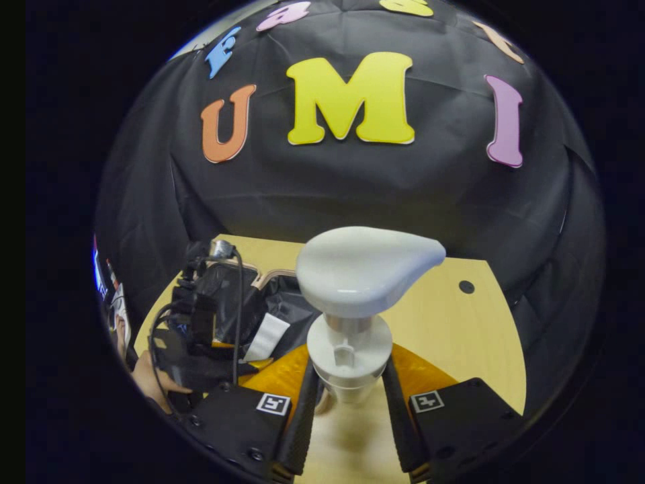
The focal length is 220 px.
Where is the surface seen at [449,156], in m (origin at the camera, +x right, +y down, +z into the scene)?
(0.361, -0.297, 0.533)

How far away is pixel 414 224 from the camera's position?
675mm

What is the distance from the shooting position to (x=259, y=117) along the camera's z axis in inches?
22.87

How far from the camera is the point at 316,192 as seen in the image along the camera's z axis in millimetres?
679

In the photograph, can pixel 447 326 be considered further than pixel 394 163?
No

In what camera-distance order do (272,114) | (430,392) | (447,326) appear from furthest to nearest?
(272,114), (447,326), (430,392)

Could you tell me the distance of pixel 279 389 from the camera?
2.94 inches

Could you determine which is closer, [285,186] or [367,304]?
[367,304]

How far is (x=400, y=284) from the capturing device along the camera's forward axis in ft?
0.209

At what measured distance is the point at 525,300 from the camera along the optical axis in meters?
0.735

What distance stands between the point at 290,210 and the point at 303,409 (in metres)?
0.709

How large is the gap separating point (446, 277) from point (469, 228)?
0.769 feet

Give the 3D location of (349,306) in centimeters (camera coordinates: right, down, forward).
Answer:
(0.8, 2.1, 6.2)

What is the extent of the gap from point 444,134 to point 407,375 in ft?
2.220

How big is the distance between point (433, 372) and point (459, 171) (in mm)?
671

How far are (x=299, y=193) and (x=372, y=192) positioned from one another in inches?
9.00

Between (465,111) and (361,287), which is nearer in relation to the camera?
(361,287)

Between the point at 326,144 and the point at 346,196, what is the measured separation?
0.638 ft

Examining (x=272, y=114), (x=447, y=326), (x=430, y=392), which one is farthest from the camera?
(x=272, y=114)

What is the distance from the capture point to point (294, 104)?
1.752 ft

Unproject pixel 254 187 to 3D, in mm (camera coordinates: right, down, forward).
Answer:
(-233, -214, 720)

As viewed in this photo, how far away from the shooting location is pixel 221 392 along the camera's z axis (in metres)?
0.061

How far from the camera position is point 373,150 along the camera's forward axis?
0.577 metres
